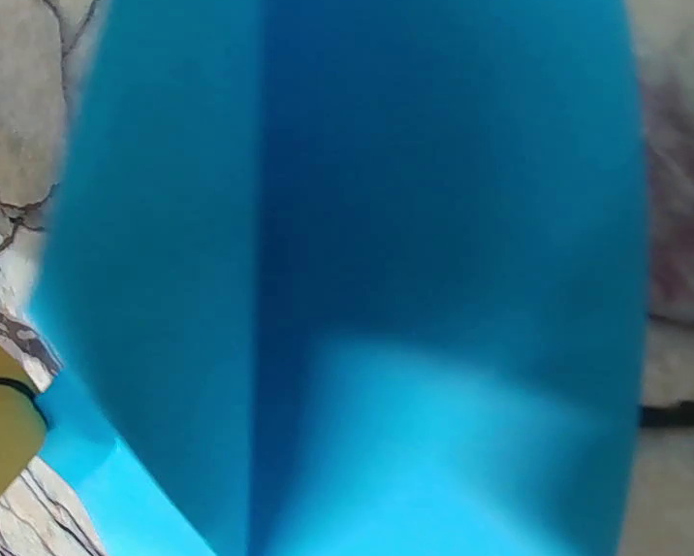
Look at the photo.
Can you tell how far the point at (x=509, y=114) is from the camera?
3.9 inches
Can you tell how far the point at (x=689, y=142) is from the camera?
3.2 inches
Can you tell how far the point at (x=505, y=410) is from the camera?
4.2 inches
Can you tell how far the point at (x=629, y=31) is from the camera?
3.3 inches
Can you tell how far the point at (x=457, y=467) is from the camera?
4.5 inches
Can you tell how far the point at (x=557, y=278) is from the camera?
3.9 inches
